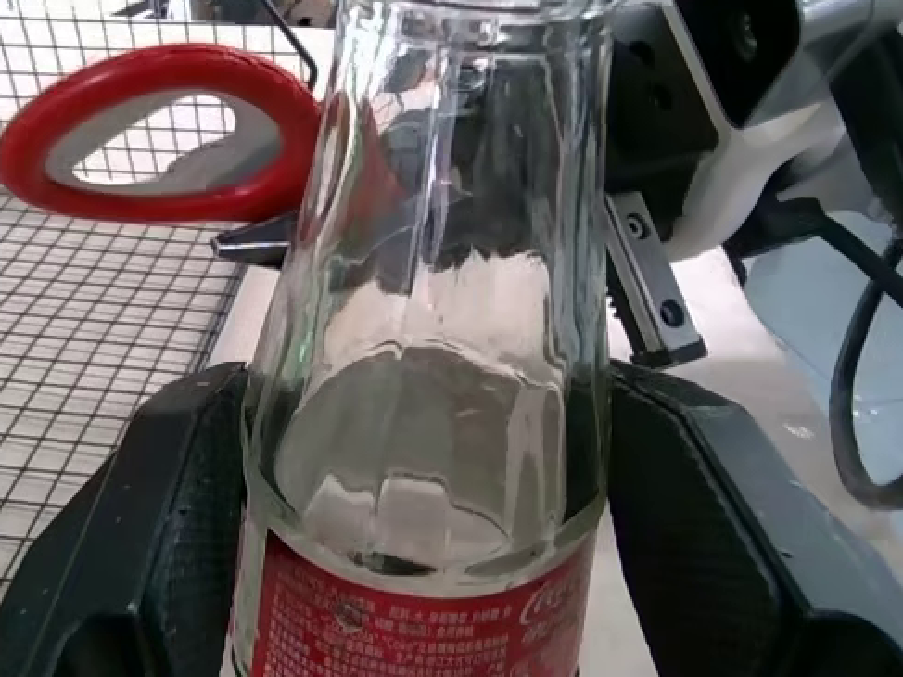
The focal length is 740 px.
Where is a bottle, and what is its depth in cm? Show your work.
Location: (414, 559)
Edge pixels: (269, 318), (604, 340)
Size in the image = sqrt((604 - 269)^2 + (340 - 318)^2) = 336 px
Actual size ≈ 4.0 cm
Distance from the camera = focal length * actual size / size in the image = 740 * 4.0 / 336 = 8.8 cm
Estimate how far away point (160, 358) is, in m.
0.268
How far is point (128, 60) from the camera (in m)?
0.091
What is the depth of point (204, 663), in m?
0.077
